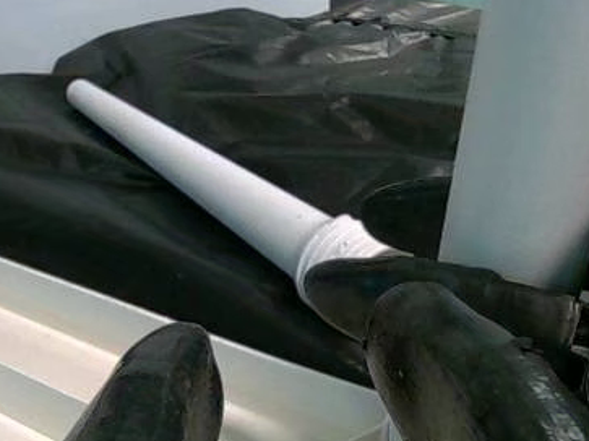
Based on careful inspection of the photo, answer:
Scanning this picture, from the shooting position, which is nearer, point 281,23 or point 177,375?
point 177,375

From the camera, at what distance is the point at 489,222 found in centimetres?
15.8

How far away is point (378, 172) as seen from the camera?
0.393 meters

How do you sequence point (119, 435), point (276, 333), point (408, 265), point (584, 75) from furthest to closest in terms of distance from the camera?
point (276, 333)
point (408, 265)
point (584, 75)
point (119, 435)

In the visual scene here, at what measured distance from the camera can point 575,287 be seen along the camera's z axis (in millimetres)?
161

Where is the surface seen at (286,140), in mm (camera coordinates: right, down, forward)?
(-6, -52, 430)

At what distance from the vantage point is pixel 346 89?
491 mm

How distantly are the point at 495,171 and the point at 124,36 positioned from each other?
0.512 metres

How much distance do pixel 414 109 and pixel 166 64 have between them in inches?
8.16

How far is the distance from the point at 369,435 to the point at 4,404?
136 mm

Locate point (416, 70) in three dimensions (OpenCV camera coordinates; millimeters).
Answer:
(96, -119, 537)

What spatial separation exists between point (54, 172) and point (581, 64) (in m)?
0.332

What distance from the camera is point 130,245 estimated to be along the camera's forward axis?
0.332 m

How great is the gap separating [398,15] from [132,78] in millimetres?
315

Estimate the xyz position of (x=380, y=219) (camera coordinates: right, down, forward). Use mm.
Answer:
(29, 0, 224)

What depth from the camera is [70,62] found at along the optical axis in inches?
22.66

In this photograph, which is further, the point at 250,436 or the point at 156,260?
the point at 156,260

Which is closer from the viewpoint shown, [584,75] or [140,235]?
[584,75]

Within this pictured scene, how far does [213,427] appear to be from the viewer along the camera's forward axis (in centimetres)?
9.2

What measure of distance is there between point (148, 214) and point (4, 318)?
10.7 cm

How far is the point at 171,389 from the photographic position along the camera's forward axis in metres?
0.074

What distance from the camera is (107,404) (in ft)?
0.231

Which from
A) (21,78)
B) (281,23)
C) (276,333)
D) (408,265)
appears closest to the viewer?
(408,265)
